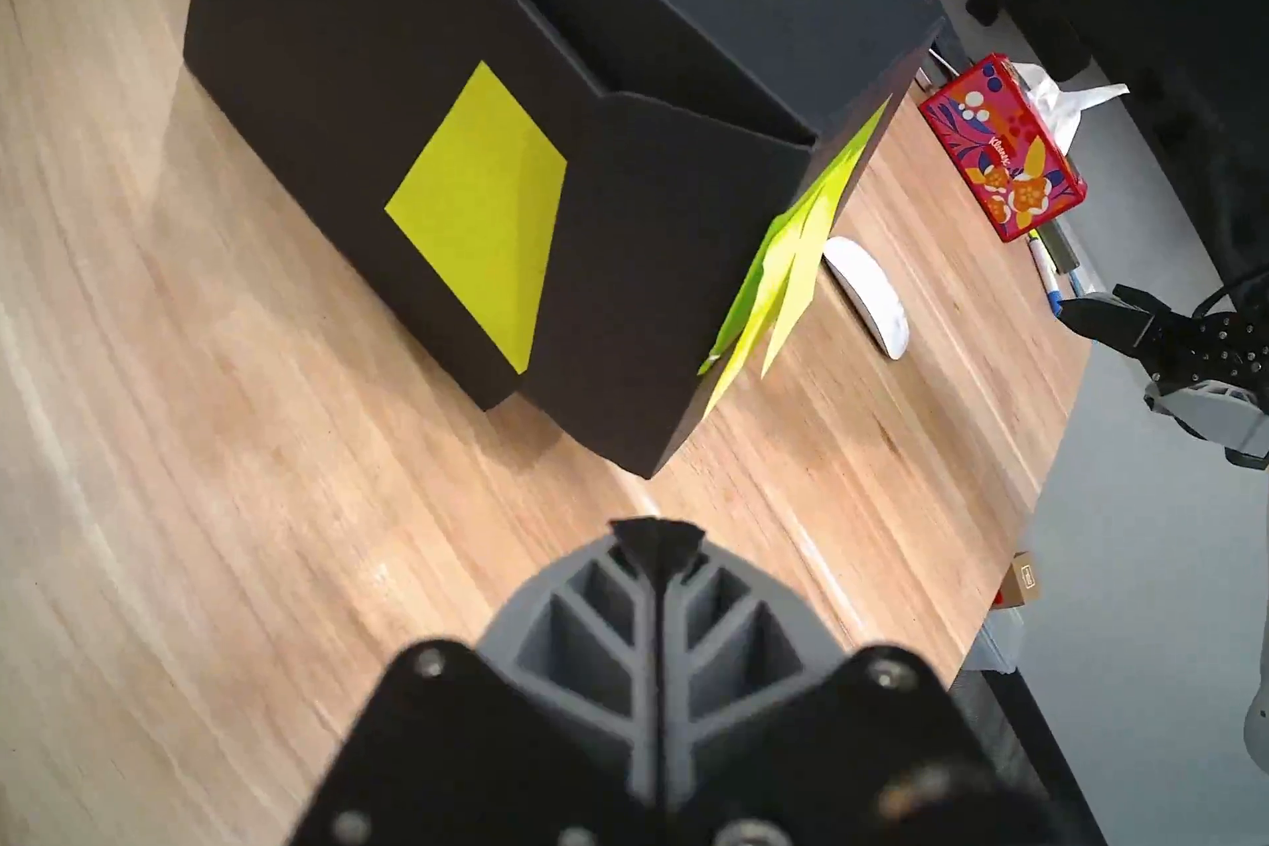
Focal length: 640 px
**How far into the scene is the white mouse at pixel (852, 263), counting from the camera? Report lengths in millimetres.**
about 525 millimetres

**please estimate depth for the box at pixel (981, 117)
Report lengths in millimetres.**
about 814 millimetres

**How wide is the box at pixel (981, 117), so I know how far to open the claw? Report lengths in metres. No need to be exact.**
about 0.12 metres

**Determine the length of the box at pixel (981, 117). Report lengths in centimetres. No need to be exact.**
about 22 centimetres

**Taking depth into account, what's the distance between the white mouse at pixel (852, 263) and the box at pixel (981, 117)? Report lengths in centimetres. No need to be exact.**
about 46 centimetres

